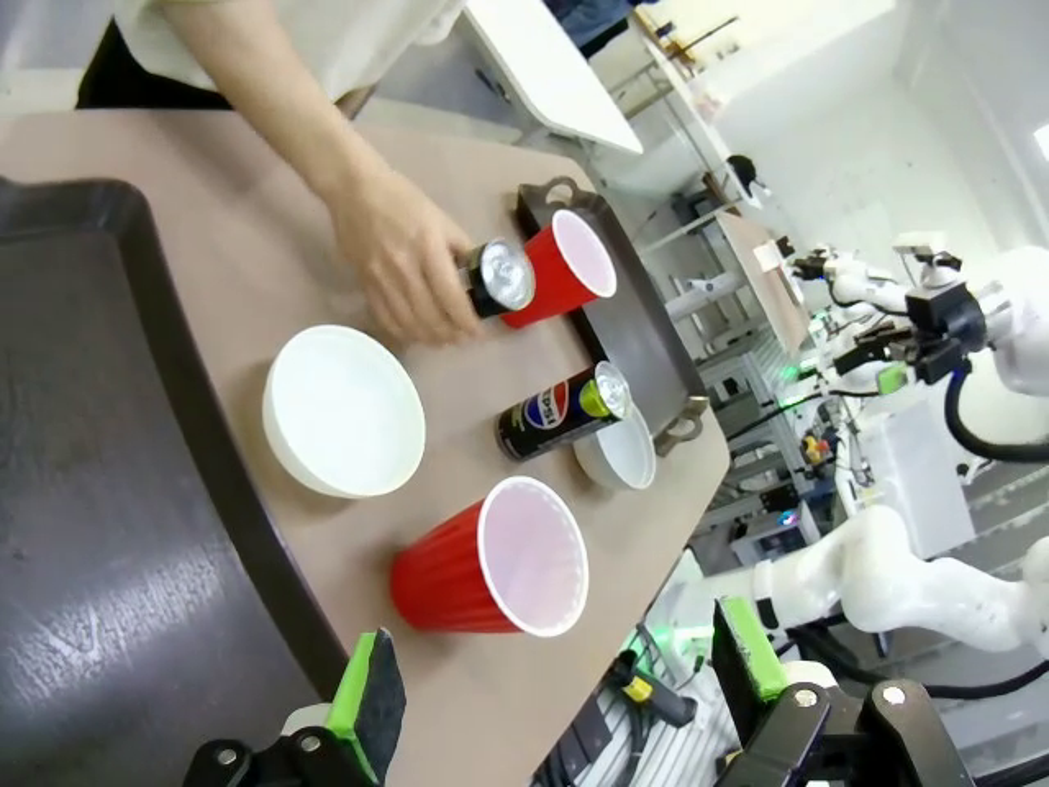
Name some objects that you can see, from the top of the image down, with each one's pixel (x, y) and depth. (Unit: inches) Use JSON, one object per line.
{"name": "white table", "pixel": [543, 69], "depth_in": 43.5}
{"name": "white table", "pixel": [669, 71], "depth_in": 114.7}
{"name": "red plastic cup", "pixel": [572, 266], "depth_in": 20.8}
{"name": "white table", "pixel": [789, 318], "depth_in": 83.7}
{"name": "large black baking tray", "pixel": [633, 330], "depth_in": 33.7}
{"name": "white bowl", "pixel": [343, 417], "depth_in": 13.6}
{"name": "white bowl", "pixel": [622, 454], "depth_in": 25.2}
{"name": "red plastic cup", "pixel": [515, 559], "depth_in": 15.4}
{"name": "large black baking tray", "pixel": [153, 609], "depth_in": 9.9}

